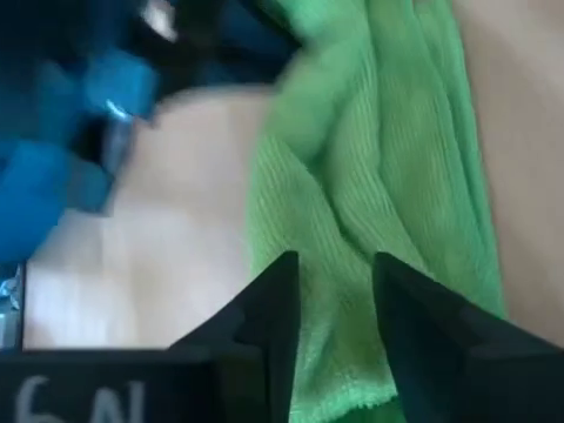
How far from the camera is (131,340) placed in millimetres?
265

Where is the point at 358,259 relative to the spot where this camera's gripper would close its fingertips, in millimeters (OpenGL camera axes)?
(9, 3, -15)

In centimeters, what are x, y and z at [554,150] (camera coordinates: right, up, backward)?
(7.3, 1.6, -9.8)

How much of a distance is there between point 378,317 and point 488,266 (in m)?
0.04

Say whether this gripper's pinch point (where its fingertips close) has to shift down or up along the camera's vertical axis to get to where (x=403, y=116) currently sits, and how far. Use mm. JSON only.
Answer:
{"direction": "up", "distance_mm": 52}

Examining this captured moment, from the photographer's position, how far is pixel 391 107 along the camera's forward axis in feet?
0.46

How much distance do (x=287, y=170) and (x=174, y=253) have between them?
133 millimetres

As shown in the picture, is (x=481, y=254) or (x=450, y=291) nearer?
(x=450, y=291)

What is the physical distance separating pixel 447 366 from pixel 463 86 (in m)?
0.09

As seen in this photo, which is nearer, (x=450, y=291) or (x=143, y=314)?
(x=450, y=291)

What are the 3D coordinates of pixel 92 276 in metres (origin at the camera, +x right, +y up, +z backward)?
(-0.164, -0.057, -0.339)

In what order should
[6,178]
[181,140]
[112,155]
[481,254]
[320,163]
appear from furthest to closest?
1. [6,178]
2. [181,140]
3. [112,155]
4. [320,163]
5. [481,254]

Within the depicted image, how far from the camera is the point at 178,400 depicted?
0.04 m

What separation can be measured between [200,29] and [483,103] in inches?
4.17

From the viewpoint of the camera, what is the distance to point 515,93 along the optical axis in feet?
0.35

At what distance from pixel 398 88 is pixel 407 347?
9.7 cm

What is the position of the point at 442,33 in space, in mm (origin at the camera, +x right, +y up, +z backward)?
(56, 62, -129)

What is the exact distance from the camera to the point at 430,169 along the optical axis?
4.91 inches

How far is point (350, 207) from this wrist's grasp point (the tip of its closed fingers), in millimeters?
30

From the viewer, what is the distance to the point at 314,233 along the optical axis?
0.12 metres

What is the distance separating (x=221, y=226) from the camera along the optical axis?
0.675 ft

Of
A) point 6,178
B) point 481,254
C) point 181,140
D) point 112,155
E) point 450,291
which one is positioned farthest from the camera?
point 6,178

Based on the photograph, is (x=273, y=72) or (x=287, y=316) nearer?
(x=287, y=316)

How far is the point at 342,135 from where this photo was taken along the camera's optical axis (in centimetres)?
14.3

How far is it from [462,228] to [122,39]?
5.39 inches

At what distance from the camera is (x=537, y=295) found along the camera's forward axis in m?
0.10

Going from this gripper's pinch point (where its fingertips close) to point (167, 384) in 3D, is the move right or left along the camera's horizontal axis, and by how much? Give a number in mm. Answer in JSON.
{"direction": "left", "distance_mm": 26}
